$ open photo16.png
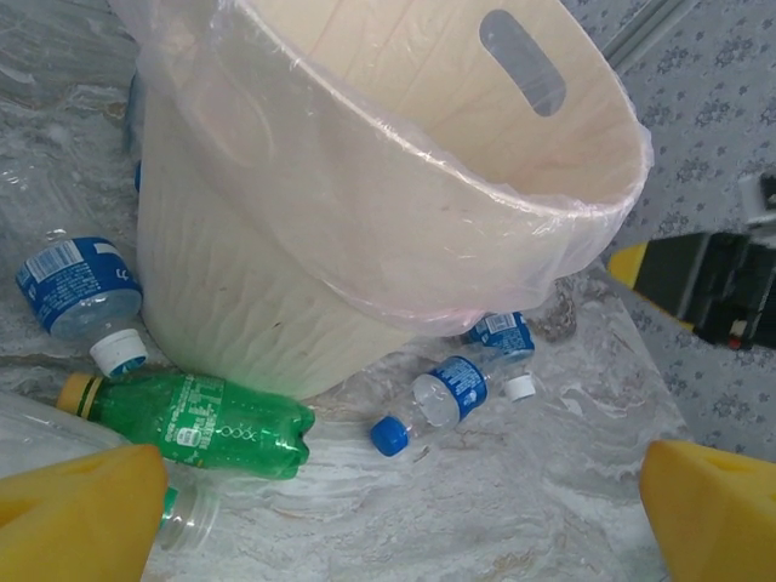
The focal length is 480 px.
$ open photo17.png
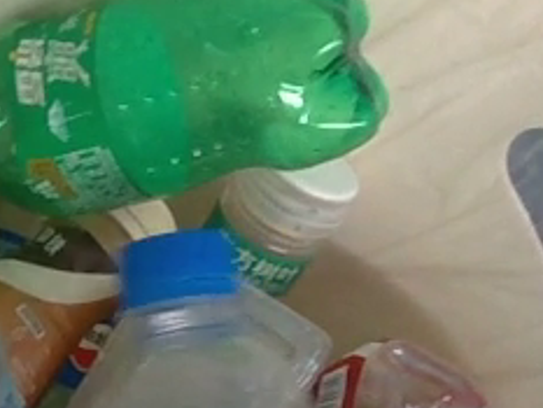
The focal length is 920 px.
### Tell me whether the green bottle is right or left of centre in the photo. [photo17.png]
Left.

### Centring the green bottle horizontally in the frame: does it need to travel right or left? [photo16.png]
Right.

